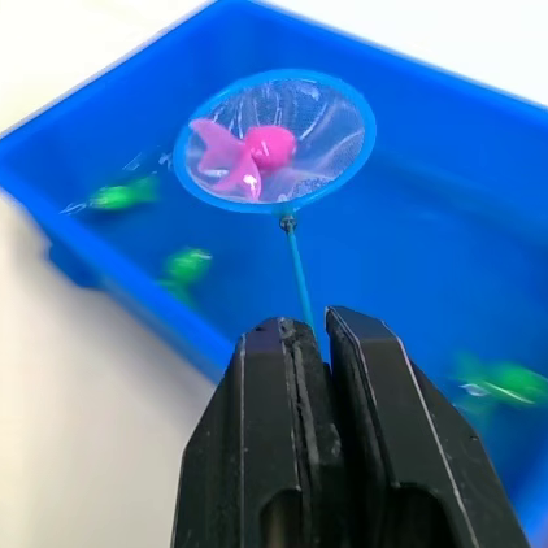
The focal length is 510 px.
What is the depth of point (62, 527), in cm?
22.4
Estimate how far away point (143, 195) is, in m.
0.302
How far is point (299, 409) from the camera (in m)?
0.066
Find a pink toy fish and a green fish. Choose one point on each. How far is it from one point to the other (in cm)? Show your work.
Pink toy fish: at (266, 149), depth ≈ 18.9 cm
Green fish: at (113, 198), depth ≈ 29.0 cm
Difference across the image ≈ 8.8 cm
Depth difference = 29.0 - 18.9 = 10.1 cm
Distance = sqrt(difference across the image^2 + depth difference^2) = sqrt(8.8^2 + 10.1^2) = 13.4 cm
